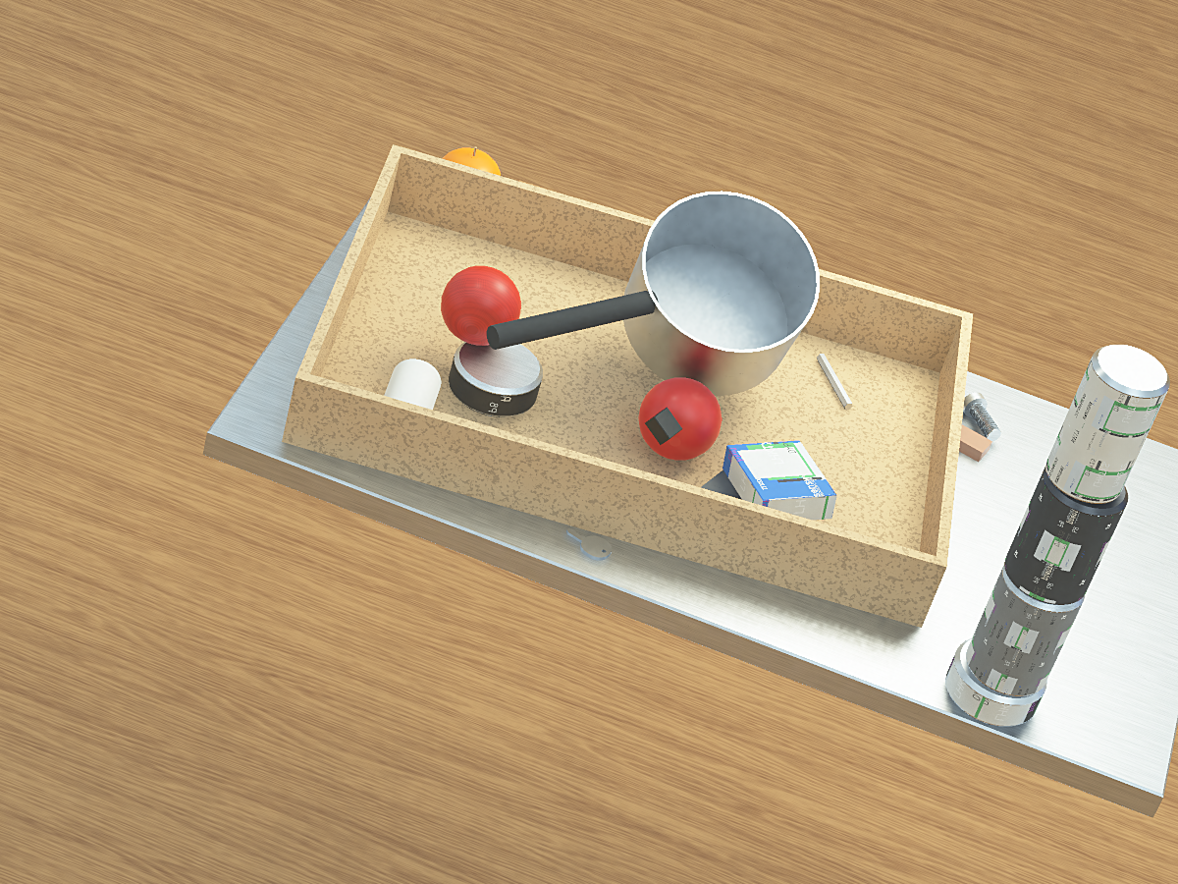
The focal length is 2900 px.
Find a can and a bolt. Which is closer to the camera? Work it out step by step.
Can: at (1107, 423), depth ≈ 232.8 cm
Bolt: at (981, 415), depth ≈ 285.4 cm
Depths: 232.8 < 285.4
Closer: can
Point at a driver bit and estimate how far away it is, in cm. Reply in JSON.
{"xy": [834, 381], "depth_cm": 285.1}
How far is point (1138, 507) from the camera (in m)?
2.827
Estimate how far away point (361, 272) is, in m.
2.810
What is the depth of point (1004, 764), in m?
3.503
